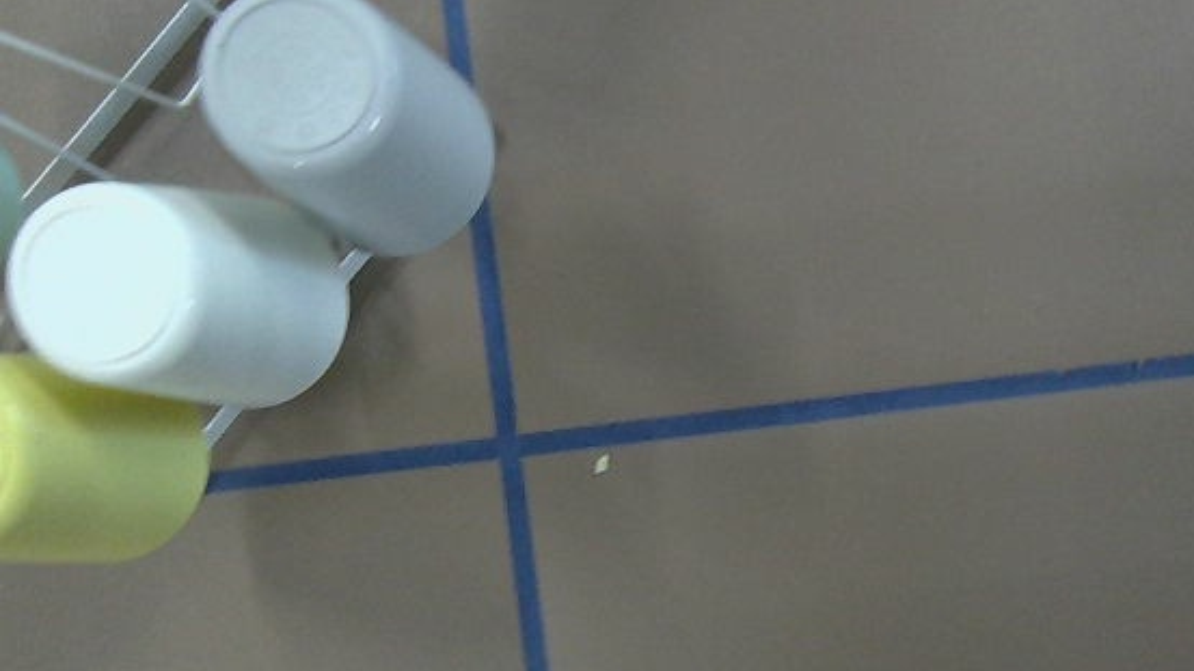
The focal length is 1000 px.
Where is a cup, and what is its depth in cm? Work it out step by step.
Position in the image: (324, 98)
Endpoints: (285, 196), (408, 35)
Size in the image = √((408 − 285)² + (196 − 35)²) = 203 px
Actual size ≈ 6.0 cm
Depth = focal length × actual size / size in the image = 1000 × 6.0 / 203 = 29.6 cm
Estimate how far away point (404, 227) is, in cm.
32.9
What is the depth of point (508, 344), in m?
0.427
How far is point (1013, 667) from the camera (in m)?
0.412
